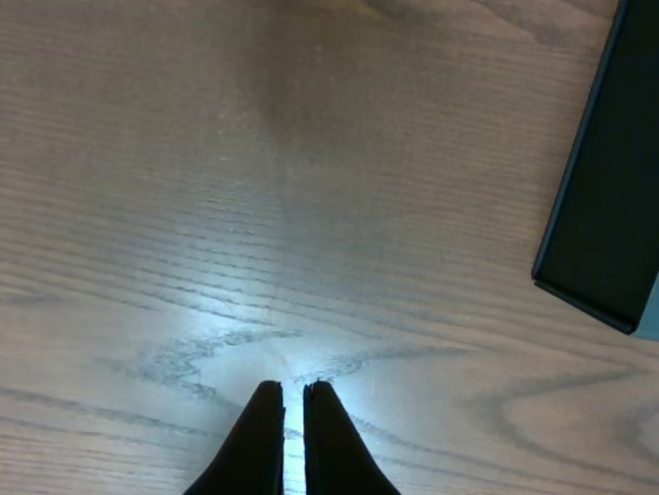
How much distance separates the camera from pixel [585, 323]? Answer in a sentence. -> The depth of pixel [585, 323] is 11.3 inches.
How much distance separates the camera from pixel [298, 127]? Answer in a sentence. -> The depth of pixel [298, 127] is 9.6 inches.
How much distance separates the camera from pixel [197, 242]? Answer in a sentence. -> The depth of pixel [197, 242] is 9.9 inches.
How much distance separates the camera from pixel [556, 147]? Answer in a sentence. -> The depth of pixel [556, 147] is 10.3 inches.
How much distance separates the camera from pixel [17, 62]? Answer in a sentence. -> The depth of pixel [17, 62] is 8.7 inches.
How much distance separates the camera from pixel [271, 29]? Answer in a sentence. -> The depth of pixel [271, 29] is 9.2 inches.
